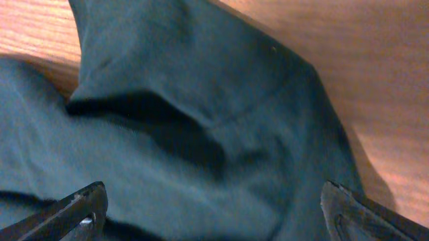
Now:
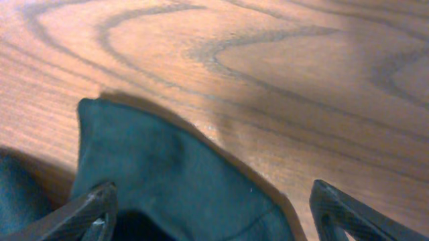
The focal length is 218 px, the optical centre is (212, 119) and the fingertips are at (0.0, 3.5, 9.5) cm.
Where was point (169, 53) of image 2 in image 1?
out of view
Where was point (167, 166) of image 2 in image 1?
[173, 36]
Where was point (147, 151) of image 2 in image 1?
[146, 16]
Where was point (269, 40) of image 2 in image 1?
out of view
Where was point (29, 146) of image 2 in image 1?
[33, 47]
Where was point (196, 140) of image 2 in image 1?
[202, 1]
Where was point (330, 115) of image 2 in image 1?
out of view
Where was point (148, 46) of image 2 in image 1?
out of view
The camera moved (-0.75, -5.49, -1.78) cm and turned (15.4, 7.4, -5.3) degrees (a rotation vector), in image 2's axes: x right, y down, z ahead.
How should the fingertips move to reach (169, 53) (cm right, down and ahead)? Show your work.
Match in image 1: out of view, so can't triangulate
Depth by eye ≈ 19.0 cm
Right of the camera = (x − centre x) × depth ÷ focal length = (169 − 212) × 19.0 ÷ 218 = -3.7 cm
Down from the camera = (y − centre y) × depth ÷ focal length = (53 − 119) × 19.0 ÷ 218 = -5.8 cm
Offset = (right, down, depth) − fingertips = (-3.7, -5.8, 19.0) − (0.0, 3.5, 9.5) = (-3.7, -9.3, 9.5) cm
Between the fingers? no
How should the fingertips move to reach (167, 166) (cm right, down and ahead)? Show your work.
Match in image 1: (173, 36)
Lens distortion: small
With the camera's turn undone = (173, 36) rotated by (-15.4, -7.4, 5.3) degrees = (152, 92)
Disparity in y = 92 − 166 = -74 px
Pixels from centre = 92 − 119 = -27 px
Depth = (focal length × move down − pixels from centre × move ahead) ÷ disparity = (218 × (-5.49) − (-27) × (-1.78)) ÷ (-74) = (-1196.82 − 48.06) ÷ (-74) = -1244.88 ÷ (-74) = 16.8 cm
Right of the camera = (x − centre x) × depth ÷ focal length = (167 − 212) × 16.8 ÷ 218 = -3.5 cm
Down from the camera = (y − centre y) × depth ÷ focal length = (166 − 119) × 16.8 ÷ 218 = 3.6 cm
Offset = (right, down, depth) − fingertips = (-3.5, 3.6, 16.8) − (0.0, 3.5, 9.5) = (-3.5, 0.1, 7.3) cm
Between the fingers? no
